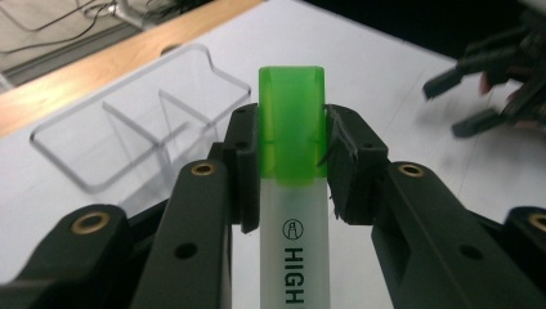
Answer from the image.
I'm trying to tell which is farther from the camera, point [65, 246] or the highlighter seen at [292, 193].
The highlighter seen at [292, 193]
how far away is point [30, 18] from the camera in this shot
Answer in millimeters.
1742 millimeters
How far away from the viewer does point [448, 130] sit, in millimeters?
335 millimeters
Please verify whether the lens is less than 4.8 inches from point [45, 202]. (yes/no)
No
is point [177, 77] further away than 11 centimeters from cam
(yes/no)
Yes
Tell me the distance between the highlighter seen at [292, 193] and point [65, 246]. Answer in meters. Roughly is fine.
0.06 meters
